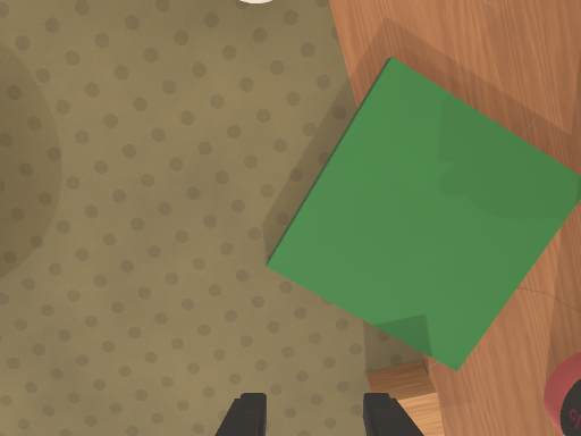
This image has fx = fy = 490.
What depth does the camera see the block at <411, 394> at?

Roughly 21.7 cm from the viewpoint.

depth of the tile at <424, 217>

21.6 cm, roughly.

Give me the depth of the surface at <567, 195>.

Around 21.5 cm.

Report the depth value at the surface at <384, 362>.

Its depth is about 24.1 cm.

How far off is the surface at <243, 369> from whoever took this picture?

Looks like 24.1 cm.

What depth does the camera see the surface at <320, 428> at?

About 24.8 cm.

